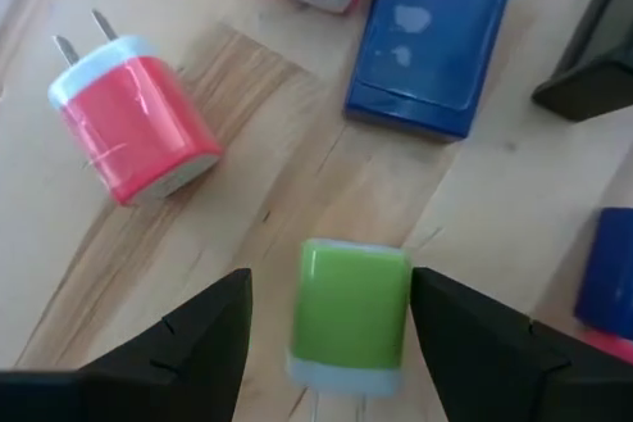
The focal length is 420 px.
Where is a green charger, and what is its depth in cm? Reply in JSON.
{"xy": [351, 312], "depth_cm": 9.6}
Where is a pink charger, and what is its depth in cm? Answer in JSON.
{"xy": [133, 118], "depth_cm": 9.7}
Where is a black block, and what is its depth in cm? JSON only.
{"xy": [620, 45], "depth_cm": 9.2}
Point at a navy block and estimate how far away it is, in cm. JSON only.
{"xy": [437, 45], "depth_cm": 10.4}
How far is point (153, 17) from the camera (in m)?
0.12
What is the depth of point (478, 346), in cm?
7.5
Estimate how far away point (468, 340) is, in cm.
7.8
